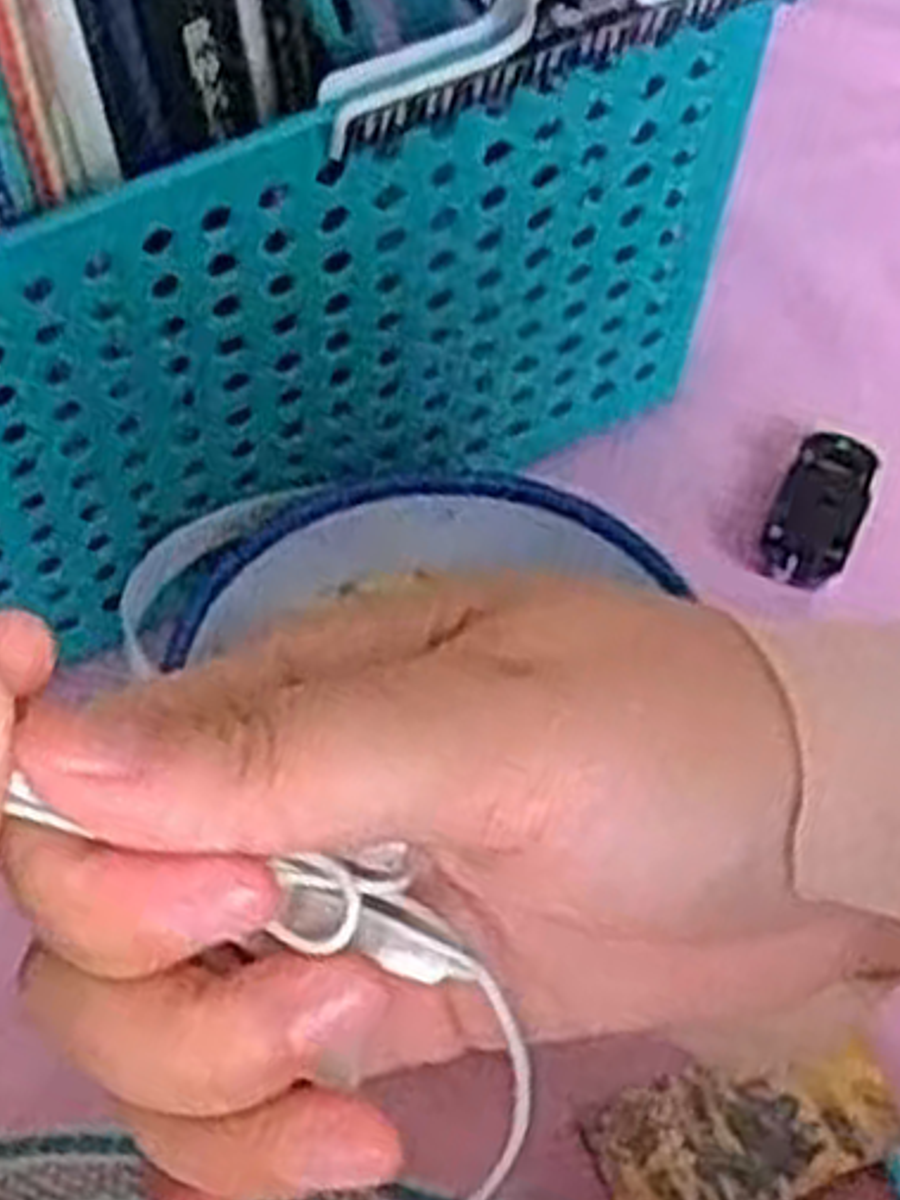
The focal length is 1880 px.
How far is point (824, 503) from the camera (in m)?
0.678
